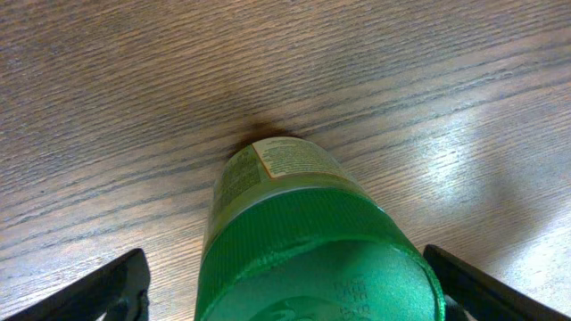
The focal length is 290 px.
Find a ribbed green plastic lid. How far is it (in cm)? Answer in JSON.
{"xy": [314, 259], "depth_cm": 6.2}
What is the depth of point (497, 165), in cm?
16.7
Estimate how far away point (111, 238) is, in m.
0.14
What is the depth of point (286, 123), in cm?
13.9
